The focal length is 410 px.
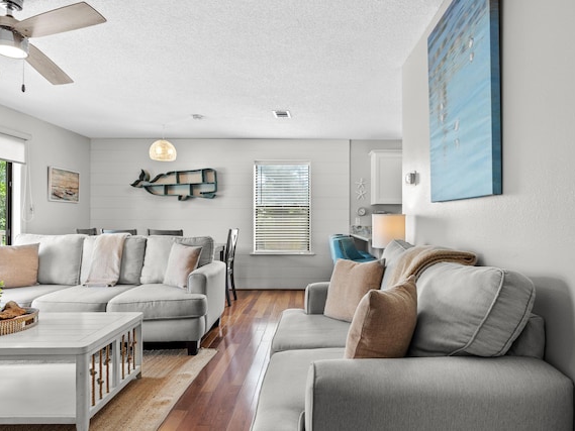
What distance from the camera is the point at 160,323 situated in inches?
139

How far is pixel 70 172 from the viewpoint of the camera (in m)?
6.24

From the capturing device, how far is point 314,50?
329 centimetres

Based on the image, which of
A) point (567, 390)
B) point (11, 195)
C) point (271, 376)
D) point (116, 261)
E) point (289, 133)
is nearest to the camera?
point (567, 390)

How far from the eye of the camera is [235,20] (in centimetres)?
280

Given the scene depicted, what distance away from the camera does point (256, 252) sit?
673cm

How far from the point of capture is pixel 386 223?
349 centimetres

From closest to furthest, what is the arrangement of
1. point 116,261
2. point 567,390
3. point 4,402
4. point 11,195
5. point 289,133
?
point 567,390 → point 4,402 → point 116,261 → point 11,195 → point 289,133

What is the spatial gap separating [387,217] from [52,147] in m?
4.87

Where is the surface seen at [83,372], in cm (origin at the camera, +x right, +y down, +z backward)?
(-107, 82, -216)

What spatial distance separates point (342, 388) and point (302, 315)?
1.66 meters

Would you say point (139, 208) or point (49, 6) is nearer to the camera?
point (49, 6)

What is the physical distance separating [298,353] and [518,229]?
1.15m

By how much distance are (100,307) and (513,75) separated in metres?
3.46

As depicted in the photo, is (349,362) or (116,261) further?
(116,261)

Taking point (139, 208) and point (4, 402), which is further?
point (139, 208)

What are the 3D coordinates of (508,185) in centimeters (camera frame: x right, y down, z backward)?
(97, -13, -179)

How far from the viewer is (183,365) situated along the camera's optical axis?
3269 mm

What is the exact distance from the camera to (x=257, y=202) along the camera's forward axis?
679cm

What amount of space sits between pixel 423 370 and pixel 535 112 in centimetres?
107

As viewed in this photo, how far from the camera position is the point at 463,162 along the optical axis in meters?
2.18

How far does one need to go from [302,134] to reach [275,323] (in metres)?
3.08

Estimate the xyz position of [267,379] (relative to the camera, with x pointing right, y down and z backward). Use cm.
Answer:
(-9, 71, -178)
